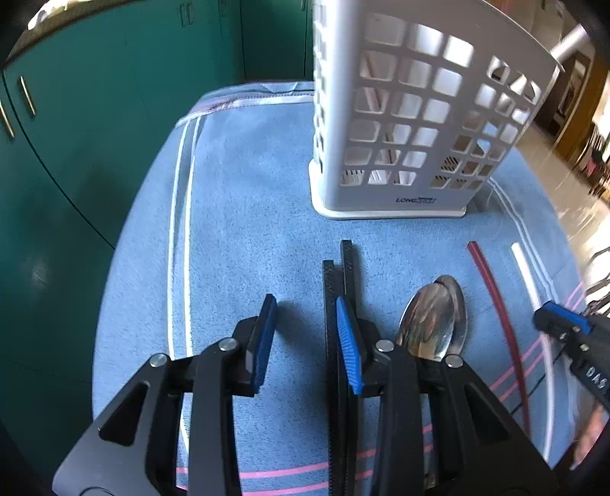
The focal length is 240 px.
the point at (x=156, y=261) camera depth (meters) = 0.139
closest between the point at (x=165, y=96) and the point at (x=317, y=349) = point at (x=317, y=349)
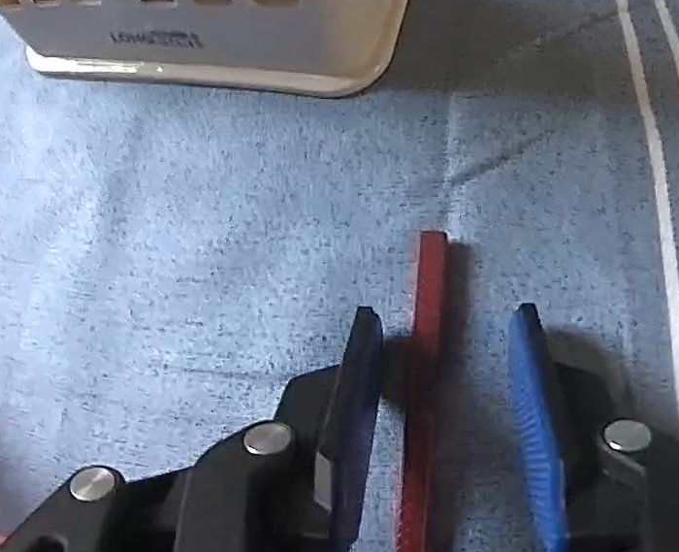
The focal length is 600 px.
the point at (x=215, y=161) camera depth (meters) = 0.160
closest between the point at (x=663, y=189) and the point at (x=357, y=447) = point at (x=357, y=447)
